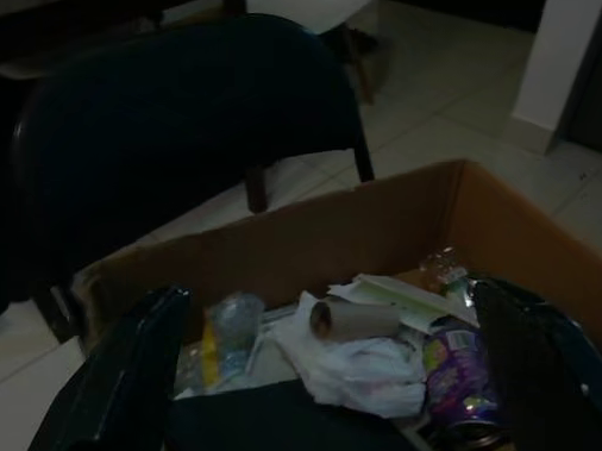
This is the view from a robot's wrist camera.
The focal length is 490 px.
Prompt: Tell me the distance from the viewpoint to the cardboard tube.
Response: 51.4 centimetres

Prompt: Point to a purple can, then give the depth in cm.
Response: <456, 379>, 48.6 centimetres

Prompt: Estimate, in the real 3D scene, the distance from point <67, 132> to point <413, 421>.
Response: 46.9 centimetres

